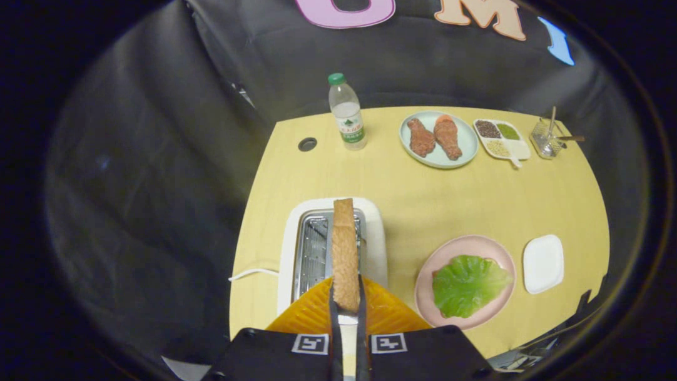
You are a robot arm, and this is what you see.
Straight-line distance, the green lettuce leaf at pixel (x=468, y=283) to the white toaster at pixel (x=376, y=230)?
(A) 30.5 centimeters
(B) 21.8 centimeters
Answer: B
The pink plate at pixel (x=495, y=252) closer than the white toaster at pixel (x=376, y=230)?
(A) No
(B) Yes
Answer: A
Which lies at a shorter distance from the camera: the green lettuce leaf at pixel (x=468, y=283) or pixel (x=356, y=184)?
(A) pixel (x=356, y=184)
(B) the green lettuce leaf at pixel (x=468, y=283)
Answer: B
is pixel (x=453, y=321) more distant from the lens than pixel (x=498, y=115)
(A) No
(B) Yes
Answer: A
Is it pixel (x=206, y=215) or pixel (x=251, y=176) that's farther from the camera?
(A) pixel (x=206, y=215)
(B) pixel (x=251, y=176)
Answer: B
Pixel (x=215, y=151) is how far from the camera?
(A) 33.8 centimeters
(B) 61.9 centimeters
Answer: B
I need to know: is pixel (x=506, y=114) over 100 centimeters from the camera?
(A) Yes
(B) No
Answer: B
